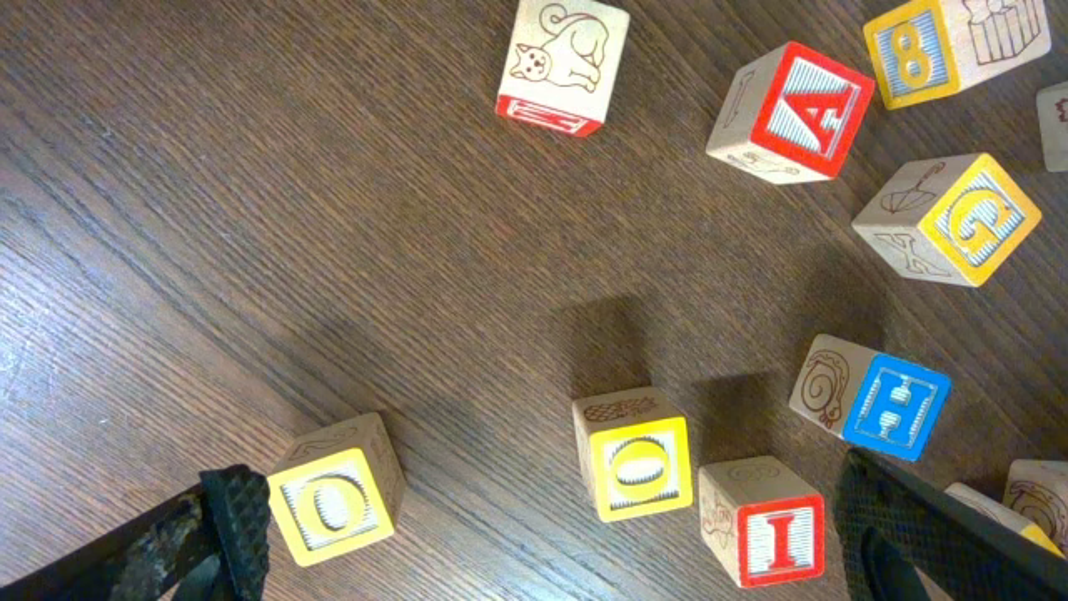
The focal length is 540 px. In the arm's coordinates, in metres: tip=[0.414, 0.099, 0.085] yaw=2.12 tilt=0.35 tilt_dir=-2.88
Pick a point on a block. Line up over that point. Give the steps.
Block: pixel (791, 116)
Going straight down, the gripper lands at: (502, 365)
Gap right in the image ~ 0.082 m
Gap up in the image ~ 0.081 m
Image right, in the arm's axes = (cos(yaw), sin(yaw)) = (cos(2.12), sin(2.12)) = (-0.522, 0.853)
Image up, in the arm's axes = (-sin(yaw), cos(yaw)) = (-0.853, -0.522)
Move = gap right * image right + gap up * image up = 0.082 * (-0.522, 0.853) + 0.081 * (-0.853, -0.522) = (-0.112, 0.028) m
New position = tip + move = (0.414, 0.099) + (-0.112, 0.028) = (0.302, 0.127) m
Length of the move = sqrt((-0.112)**2 + 0.028**2) = 0.115 m
Lined up before the move (within 0.02 m)? 0.115 >= 0.02, so no
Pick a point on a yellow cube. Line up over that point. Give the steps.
Yellow cube: pixel (947, 44)
Going straight down, the gripper lands at: (502, 365)
Gap right in the image ~ 0.132 m
Gap up in the image ~ 0.104 m
Image right, in the arm's axes = (cos(yaw), sin(yaw)) = (cos(2.12), sin(2.12)) = (-0.522, 0.853)
Image up, in the arm's axes = (-sin(yaw), cos(yaw)) = (-0.853, -0.522)
Move = gap right * image right + gap up * image up = 0.132 * (-0.522, 0.853) + 0.104 * (-0.853, -0.522) = (-0.158, 0.058) m
New position = tip + move = (0.414, 0.099) + (-0.158, 0.058) = (0.256, 0.157) m
Length of the move = sqrt((-0.158)**2 + 0.058**2) = 0.168 m
Lined up before the move (within 0.02 m)? 0.168 >= 0.02, so no
